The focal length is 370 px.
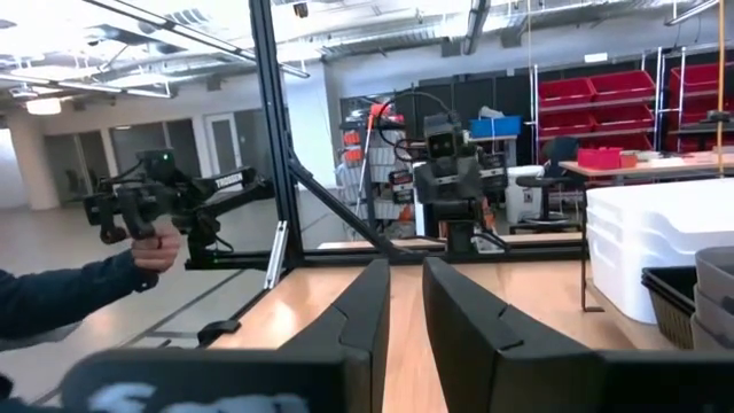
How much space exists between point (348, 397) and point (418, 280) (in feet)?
2.171

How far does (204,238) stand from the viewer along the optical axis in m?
0.831

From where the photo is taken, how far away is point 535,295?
578 mm

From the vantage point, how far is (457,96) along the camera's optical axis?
429.8cm

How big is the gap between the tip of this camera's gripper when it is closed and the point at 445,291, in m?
0.028

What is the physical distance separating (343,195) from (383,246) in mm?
2152

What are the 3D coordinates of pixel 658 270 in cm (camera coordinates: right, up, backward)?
(28.5, -6.2, -36.1)

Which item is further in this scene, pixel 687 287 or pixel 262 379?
pixel 687 287

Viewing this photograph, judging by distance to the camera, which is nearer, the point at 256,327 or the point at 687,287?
the point at 687,287

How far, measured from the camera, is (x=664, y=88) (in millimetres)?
3487

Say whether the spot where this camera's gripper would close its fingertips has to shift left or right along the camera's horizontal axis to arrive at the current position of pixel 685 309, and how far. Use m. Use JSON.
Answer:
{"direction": "right", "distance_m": 0.258}

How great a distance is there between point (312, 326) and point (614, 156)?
2547mm

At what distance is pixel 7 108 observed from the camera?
4.430 metres

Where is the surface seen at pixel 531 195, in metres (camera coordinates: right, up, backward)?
(1.515, 0.113, -3.447)

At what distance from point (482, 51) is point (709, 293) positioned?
15.911 ft

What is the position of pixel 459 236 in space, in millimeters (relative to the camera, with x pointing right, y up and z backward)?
(179, -58, -738)

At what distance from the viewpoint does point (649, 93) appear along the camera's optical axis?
348.7cm

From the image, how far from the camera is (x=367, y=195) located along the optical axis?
2.795 m

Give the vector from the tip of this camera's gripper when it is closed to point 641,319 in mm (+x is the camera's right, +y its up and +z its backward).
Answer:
(280, -101, -282)

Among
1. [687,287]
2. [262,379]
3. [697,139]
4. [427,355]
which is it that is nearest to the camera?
[262,379]

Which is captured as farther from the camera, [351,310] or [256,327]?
[256,327]

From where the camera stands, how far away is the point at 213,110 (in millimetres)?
4774

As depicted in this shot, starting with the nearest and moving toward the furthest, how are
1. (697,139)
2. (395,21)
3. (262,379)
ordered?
(262,379) < (697,139) < (395,21)

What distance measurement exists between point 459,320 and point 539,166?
155.35 inches

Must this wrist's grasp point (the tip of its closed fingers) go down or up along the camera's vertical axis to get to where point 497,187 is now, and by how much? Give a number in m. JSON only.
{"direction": "up", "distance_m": 0.050}

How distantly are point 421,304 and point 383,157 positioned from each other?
2262 millimetres

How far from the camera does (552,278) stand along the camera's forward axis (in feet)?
2.073
